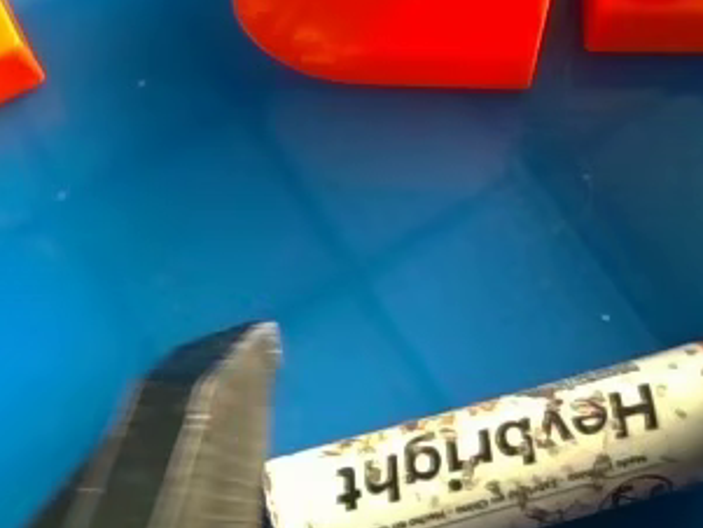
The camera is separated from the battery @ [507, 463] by 9.2 cm.
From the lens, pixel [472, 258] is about 11.3 cm away.
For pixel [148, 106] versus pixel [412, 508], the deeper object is pixel [148, 106].
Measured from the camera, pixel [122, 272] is 11.5 cm away.
